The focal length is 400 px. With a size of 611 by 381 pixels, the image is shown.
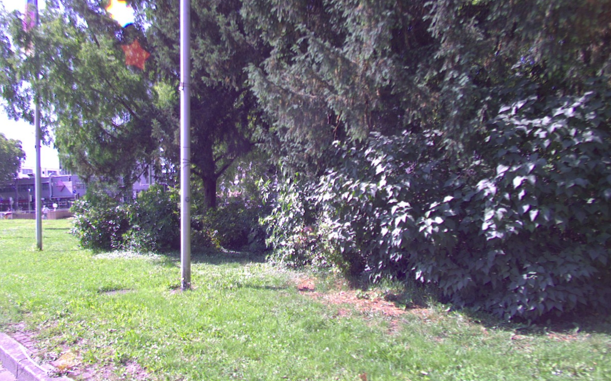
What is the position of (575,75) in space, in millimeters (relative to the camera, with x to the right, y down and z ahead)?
(2657, -1106, 4256)

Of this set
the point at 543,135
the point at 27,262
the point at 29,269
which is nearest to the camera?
the point at 543,135

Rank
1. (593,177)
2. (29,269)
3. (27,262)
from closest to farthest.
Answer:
(593,177) < (29,269) < (27,262)

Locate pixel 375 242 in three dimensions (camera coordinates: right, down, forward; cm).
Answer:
(92, 67, 543)

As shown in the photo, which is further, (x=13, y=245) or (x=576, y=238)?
(x=13, y=245)

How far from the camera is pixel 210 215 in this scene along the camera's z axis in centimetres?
1380

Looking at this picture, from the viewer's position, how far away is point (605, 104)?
3.86 metres

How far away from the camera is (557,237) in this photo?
401cm

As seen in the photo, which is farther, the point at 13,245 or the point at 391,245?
the point at 13,245

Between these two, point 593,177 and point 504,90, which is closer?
point 593,177

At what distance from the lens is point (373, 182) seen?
16.7 feet

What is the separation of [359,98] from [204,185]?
1254 cm

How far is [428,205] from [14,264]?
9229 mm

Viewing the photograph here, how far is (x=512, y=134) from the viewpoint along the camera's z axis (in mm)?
4037

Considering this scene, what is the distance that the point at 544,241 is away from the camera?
13.2 ft

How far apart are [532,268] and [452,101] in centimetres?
185

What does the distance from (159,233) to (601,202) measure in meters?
8.98

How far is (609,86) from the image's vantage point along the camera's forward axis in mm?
4059

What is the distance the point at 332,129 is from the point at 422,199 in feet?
4.17

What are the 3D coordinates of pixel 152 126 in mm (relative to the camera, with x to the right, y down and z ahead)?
(-4010, -1637, 10228)

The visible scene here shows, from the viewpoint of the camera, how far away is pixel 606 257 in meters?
3.83

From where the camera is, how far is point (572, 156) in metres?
4.03

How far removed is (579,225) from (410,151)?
169cm
